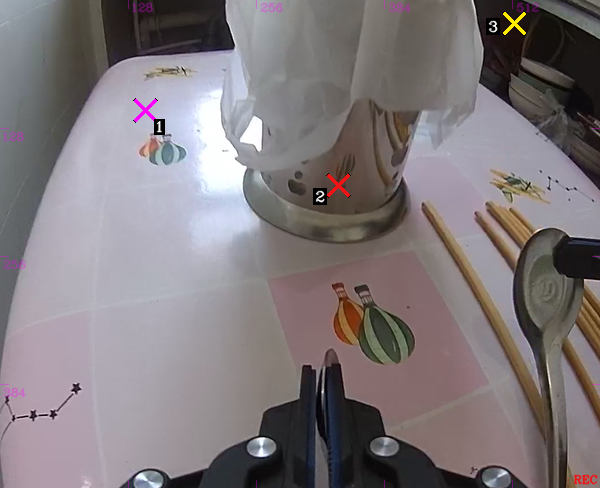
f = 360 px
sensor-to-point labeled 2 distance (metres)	0.206
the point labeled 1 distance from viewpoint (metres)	0.331
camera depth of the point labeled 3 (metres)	0.833
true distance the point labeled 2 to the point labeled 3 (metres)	1.131
